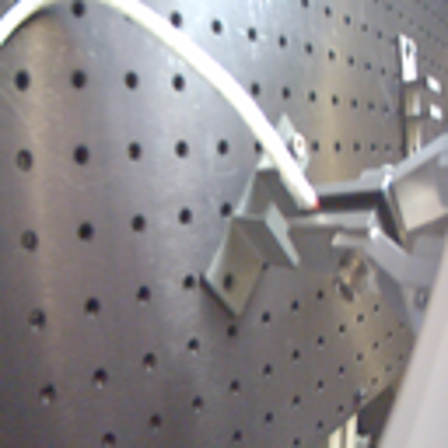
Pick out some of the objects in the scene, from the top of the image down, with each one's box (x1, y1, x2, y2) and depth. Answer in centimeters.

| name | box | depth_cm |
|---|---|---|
| metal bracket | [399, 35, 444, 158] | 30.2 |
| metal bracket | [203, 116, 308, 315] | 18.9 |

